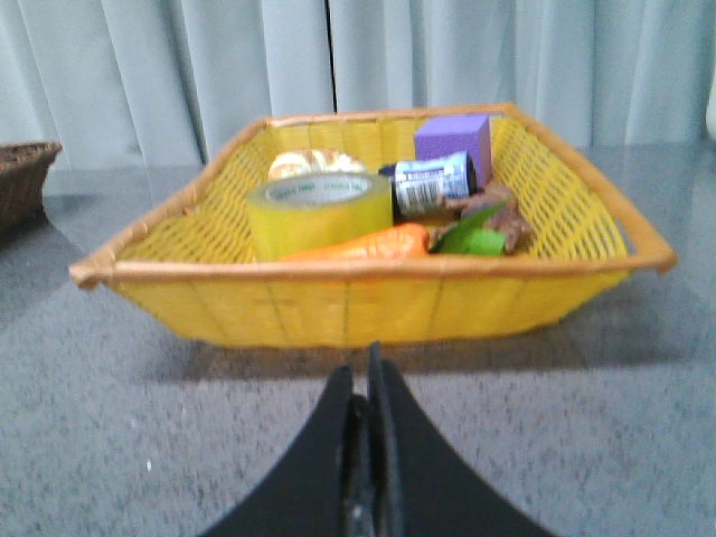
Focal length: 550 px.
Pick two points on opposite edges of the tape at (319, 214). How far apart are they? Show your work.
Real span: about 11.1 cm
Edges: (250, 225), (394, 189)
Span in pixels = sqrt((394 - 250)^2 + (225 - 189)^2) = 148 px
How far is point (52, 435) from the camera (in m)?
0.268
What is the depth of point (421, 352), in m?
0.309
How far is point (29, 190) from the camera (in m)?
0.563
